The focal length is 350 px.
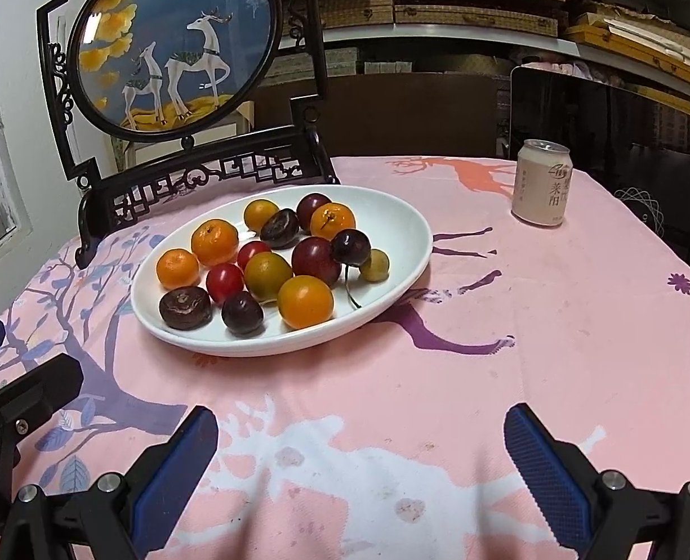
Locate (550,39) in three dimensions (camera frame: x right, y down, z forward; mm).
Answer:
(640, -804, 773)

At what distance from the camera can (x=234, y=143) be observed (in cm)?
44.3

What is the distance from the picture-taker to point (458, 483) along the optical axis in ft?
0.455

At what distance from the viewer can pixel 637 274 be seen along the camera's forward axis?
9.71 inches

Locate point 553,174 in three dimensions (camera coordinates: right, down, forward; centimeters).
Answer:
(21.6, -11.6, 30.4)

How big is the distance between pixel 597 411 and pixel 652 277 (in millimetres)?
192

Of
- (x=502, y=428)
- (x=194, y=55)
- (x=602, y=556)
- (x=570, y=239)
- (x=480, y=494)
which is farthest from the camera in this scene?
(x=194, y=55)

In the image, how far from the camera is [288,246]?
0.331 meters

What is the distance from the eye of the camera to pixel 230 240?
30.5cm

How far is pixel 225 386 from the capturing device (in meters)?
0.204

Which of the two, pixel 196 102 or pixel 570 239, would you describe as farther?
pixel 196 102

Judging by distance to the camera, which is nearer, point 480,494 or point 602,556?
point 602,556

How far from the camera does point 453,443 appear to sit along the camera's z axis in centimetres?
15.7

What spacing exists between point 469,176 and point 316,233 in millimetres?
294

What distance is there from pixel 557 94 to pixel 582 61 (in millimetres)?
292

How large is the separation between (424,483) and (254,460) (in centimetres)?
8.8

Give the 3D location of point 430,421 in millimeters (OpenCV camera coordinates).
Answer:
(45, 75, 171)

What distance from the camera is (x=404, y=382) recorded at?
0.195 m

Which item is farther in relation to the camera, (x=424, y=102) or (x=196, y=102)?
(x=424, y=102)

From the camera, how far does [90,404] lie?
192 mm

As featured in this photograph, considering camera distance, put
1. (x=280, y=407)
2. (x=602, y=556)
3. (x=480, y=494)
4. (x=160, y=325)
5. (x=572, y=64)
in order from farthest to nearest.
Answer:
1. (x=572, y=64)
2. (x=160, y=325)
3. (x=280, y=407)
4. (x=480, y=494)
5. (x=602, y=556)

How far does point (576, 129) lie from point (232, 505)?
118.0 cm

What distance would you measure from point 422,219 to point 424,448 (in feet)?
0.634
